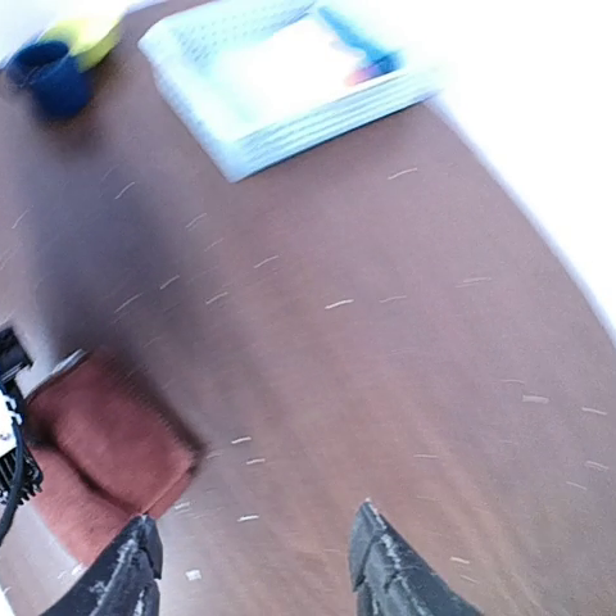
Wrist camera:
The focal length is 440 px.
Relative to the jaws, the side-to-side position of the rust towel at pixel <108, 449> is twelve centimetres to the left.
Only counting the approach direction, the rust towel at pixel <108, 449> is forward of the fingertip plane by twenty centimetres.
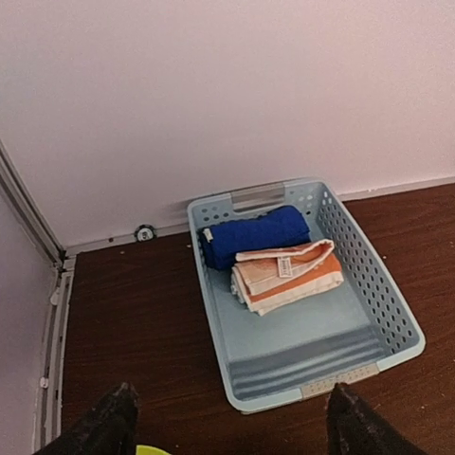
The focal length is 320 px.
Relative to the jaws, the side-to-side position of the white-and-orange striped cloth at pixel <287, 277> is seven centimetres to the right.
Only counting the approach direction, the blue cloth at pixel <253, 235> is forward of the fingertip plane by thirty-three centimetres.
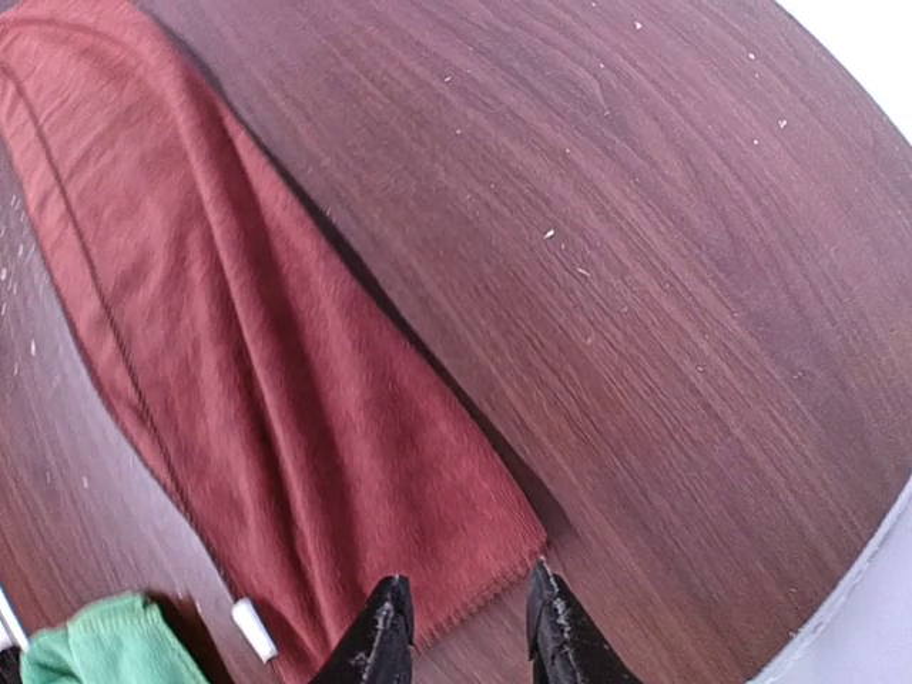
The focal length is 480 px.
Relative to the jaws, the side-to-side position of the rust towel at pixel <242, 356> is ten centimetres to the left.
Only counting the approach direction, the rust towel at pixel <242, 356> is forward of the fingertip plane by twelve centimetres.
